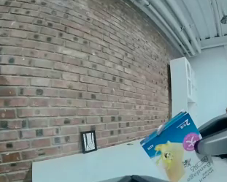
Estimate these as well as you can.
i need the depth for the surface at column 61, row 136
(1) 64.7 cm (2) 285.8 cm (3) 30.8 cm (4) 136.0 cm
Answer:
(1) 64.7 cm
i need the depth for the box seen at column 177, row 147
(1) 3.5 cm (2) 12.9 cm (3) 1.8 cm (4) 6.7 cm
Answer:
(2) 12.9 cm
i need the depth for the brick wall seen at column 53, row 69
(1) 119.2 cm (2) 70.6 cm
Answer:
(2) 70.6 cm
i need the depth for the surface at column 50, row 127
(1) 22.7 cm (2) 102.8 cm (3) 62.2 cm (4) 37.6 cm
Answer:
(3) 62.2 cm
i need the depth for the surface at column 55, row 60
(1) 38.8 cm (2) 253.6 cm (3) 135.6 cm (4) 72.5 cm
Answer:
(4) 72.5 cm
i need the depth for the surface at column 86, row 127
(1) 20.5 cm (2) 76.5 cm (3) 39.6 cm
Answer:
(2) 76.5 cm
